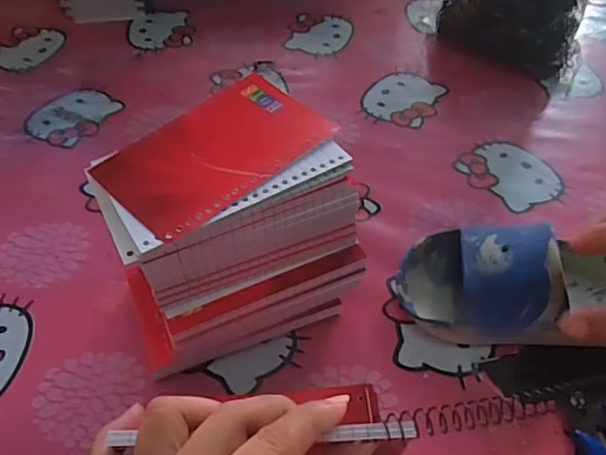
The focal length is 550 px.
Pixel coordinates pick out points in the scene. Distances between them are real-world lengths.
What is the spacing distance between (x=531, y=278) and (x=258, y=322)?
0.17 meters

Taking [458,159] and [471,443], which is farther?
[458,159]

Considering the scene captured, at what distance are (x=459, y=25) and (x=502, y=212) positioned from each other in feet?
0.74

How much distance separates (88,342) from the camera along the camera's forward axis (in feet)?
1.22

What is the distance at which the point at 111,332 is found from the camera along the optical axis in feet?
1.23

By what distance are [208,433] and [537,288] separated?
0.23m

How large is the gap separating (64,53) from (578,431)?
590 mm

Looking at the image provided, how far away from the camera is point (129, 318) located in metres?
0.38

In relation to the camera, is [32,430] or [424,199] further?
[424,199]

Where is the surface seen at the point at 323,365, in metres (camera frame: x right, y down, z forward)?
(0.014, 0.091, 0.365)

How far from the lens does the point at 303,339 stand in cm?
37.6

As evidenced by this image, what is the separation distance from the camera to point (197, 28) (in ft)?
2.05

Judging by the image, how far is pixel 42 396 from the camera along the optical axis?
351 mm

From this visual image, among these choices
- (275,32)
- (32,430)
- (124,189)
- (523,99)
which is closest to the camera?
(124,189)

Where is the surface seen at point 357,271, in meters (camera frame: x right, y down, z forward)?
(0.036, 0.029, 0.360)

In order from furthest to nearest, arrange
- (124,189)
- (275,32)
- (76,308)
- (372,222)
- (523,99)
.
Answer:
(275,32) > (523,99) > (372,222) > (76,308) > (124,189)

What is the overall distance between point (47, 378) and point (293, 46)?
16.25 inches

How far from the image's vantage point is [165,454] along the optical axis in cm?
21.7

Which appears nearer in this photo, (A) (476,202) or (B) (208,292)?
(B) (208,292)

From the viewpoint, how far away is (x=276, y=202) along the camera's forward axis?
12.13 inches

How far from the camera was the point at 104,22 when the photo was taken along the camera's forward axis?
63.0cm

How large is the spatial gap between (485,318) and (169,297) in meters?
0.20

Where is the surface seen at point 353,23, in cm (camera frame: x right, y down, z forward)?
(5.8, -23.3, 62.9)
